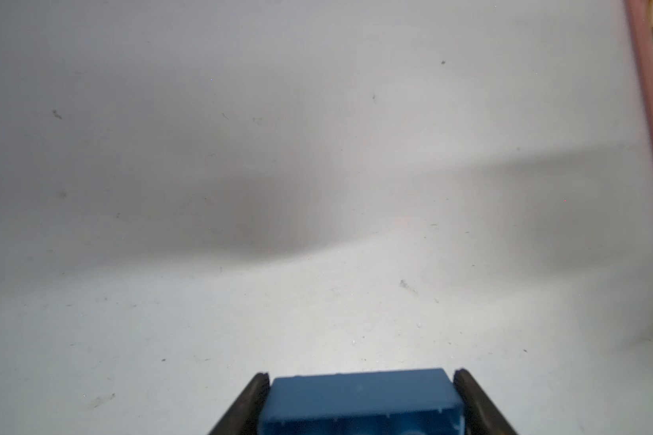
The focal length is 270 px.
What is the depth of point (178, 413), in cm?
15.8
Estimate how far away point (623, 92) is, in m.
0.30
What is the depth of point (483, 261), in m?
0.23
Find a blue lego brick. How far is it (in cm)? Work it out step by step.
Position in the image: (360, 422)
Opposite edges: (259, 421), (463, 421)
Span in the image = 463 - 259 = 204 px
Real span: about 5.5 cm
Depth = focal length * real span / span in the image = 270 * 5.5 / 204 = 7.3 cm
